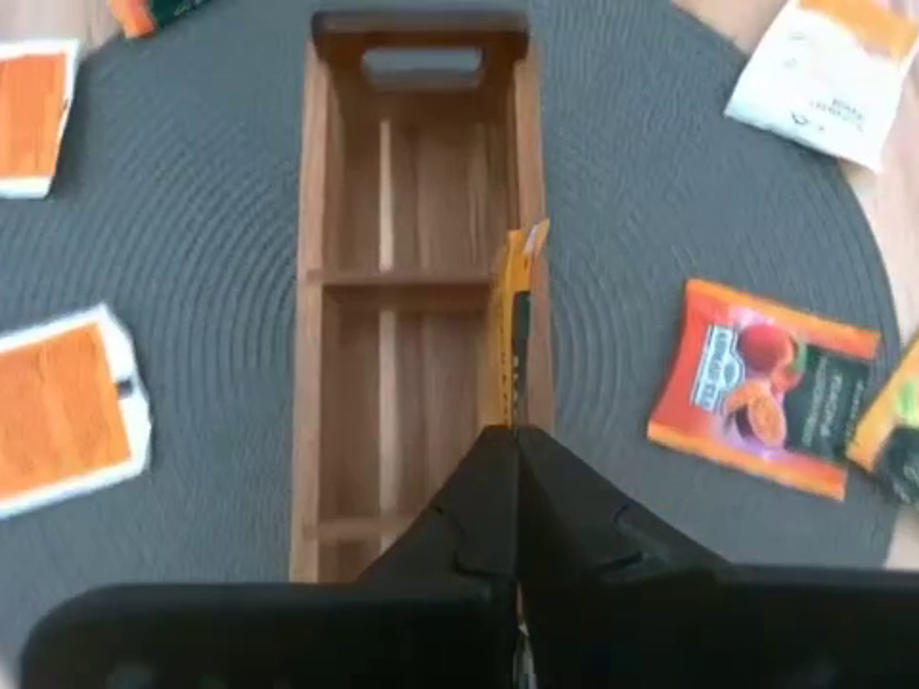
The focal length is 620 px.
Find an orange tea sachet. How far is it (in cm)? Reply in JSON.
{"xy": [761, 402], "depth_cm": 23.5}
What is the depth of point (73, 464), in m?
0.227
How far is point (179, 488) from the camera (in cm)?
22.9
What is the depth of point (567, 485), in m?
0.081
